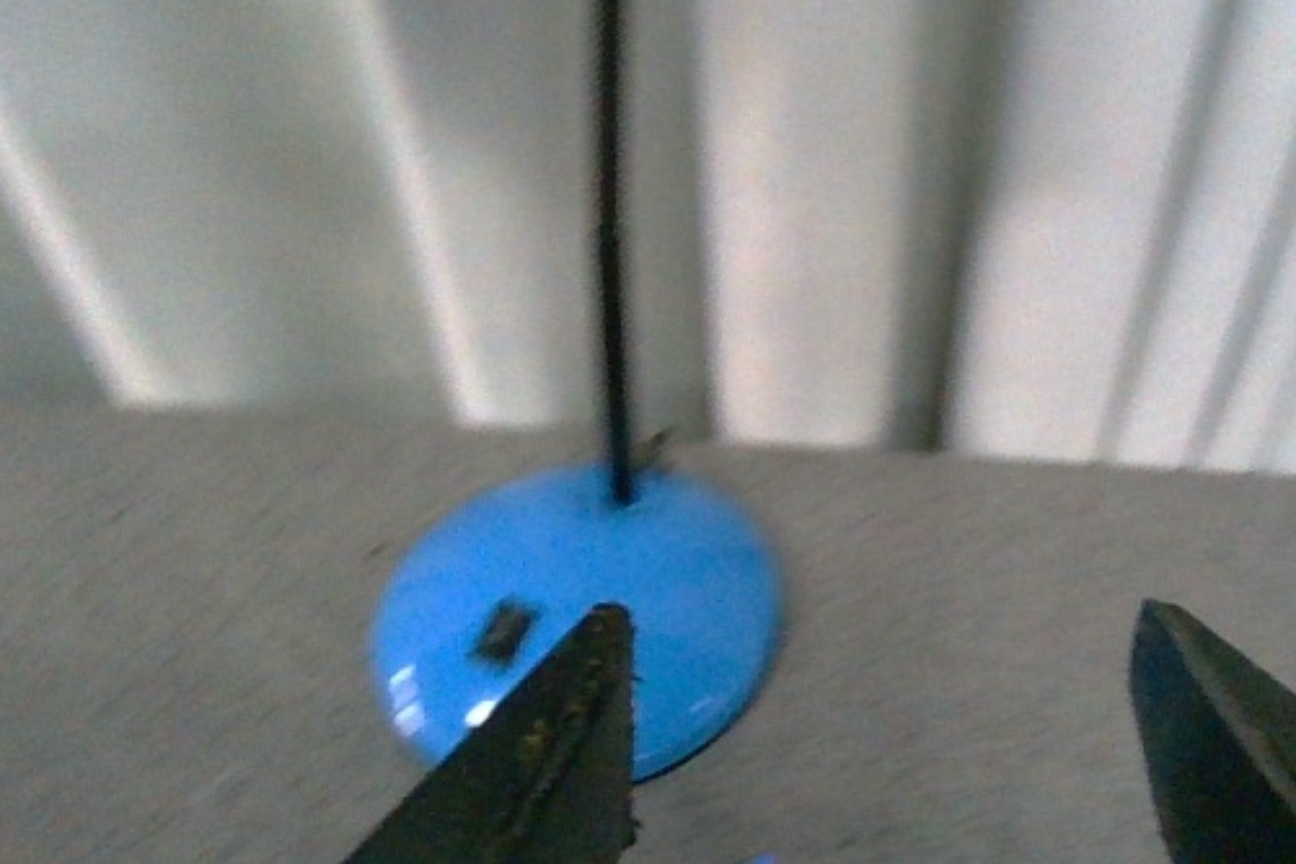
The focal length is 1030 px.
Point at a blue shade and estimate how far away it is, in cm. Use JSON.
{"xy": [547, 544], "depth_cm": 36.1}
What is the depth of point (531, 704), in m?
0.08
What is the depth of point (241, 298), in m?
0.45
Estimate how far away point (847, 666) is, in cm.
35.1
